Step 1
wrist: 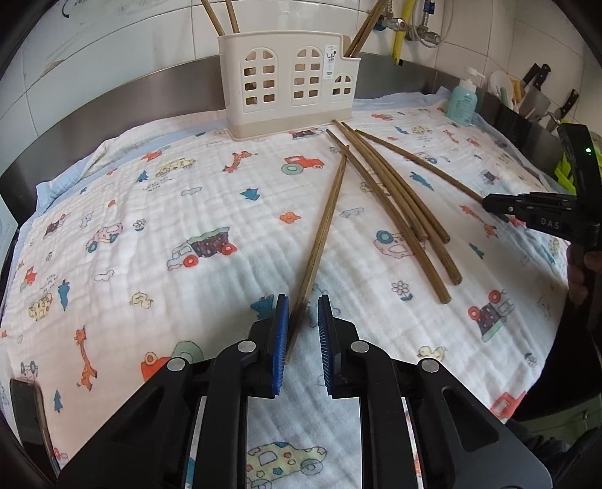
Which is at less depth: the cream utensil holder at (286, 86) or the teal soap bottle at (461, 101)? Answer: The cream utensil holder
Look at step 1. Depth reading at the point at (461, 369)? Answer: Roughly 10.3 cm
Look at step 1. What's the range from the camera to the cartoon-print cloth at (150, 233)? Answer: Roughly 16.6 cm
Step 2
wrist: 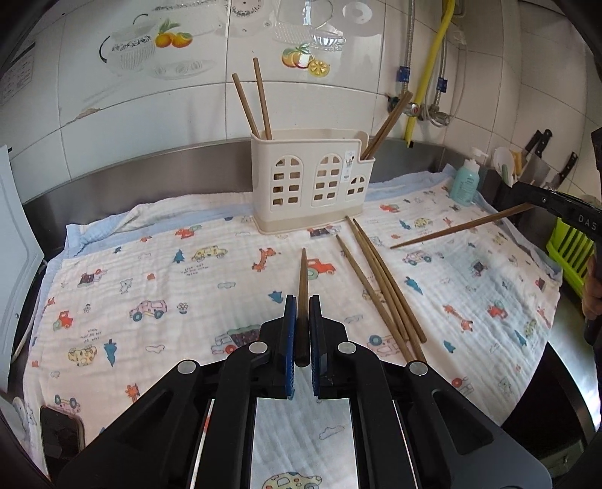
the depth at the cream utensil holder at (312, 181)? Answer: Roughly 31.8 cm
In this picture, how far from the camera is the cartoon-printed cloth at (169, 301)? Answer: Roughly 23.0 cm
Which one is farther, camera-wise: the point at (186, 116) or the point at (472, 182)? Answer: The point at (472, 182)
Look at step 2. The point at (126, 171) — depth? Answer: Roughly 29.8 cm
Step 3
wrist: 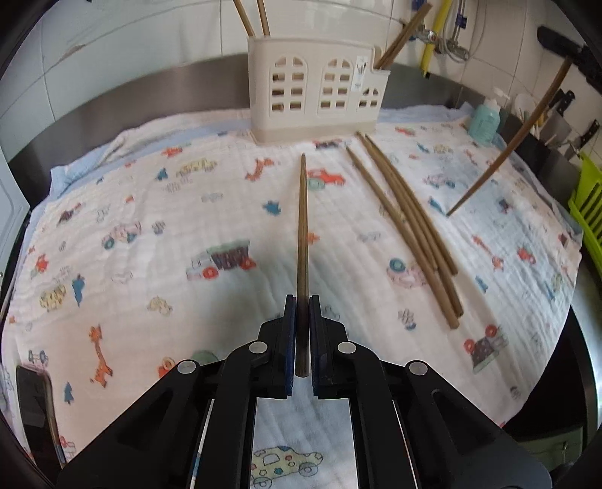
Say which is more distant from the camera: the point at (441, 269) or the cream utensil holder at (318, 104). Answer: The cream utensil holder at (318, 104)
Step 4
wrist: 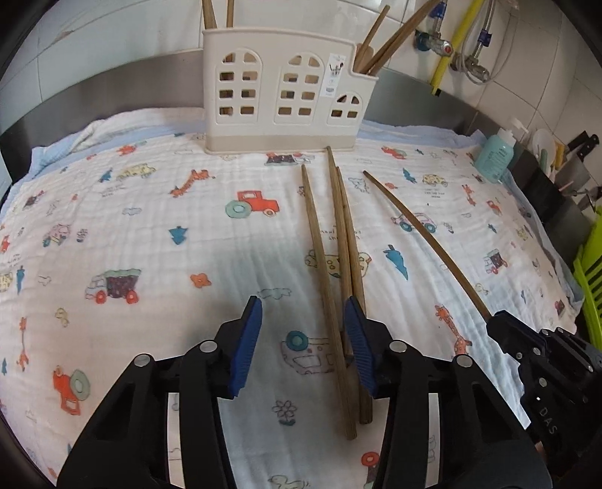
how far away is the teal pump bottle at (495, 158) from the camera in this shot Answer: Roughly 33.5 cm
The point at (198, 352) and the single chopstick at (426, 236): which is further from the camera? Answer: The single chopstick at (426, 236)
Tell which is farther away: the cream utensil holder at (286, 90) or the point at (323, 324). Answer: The cream utensil holder at (286, 90)
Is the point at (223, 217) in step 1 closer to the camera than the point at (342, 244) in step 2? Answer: Yes
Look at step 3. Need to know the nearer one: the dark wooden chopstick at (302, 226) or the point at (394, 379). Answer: The point at (394, 379)
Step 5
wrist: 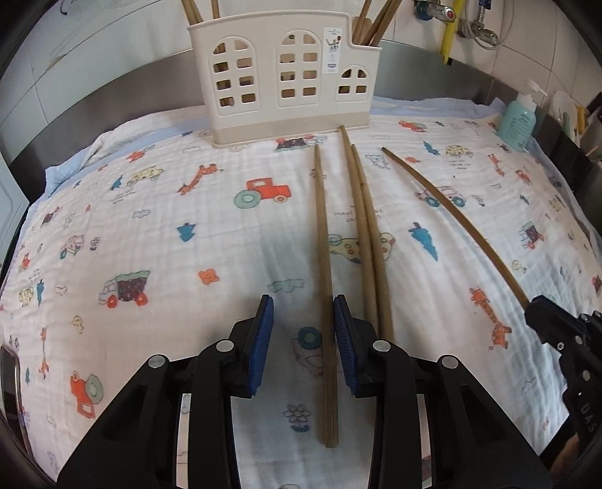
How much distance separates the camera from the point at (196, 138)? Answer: Roughly 24.5 cm
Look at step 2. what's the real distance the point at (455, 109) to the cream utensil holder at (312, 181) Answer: Roughly 60.4 cm
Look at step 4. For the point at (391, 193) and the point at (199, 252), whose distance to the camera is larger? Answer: The point at (391, 193)
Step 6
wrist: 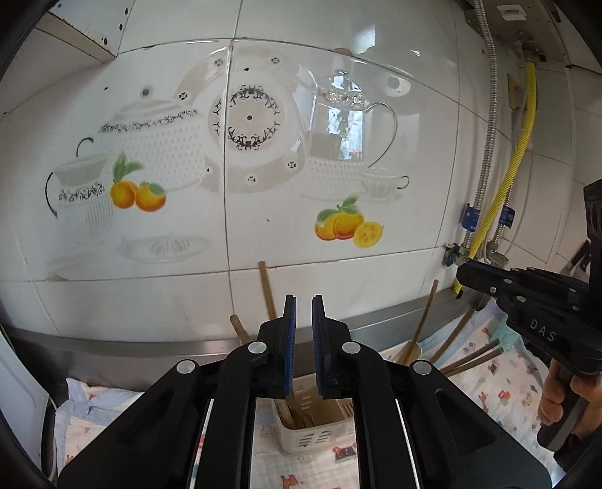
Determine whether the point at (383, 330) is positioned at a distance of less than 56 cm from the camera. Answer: Yes
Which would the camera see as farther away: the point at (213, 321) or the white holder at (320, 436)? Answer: The point at (213, 321)
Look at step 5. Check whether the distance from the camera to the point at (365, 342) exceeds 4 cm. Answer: Yes
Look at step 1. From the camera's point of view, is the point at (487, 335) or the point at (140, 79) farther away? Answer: The point at (140, 79)
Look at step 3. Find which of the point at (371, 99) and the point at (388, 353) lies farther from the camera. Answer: The point at (371, 99)
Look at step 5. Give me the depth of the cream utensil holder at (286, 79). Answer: Roughly 18.4 cm
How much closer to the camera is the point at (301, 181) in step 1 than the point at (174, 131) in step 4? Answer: 4.3 cm
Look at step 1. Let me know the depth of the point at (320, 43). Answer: Roughly 20.5 cm
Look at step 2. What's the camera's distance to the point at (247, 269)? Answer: Roughly 28.4 cm
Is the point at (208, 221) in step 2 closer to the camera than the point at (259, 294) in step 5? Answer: No
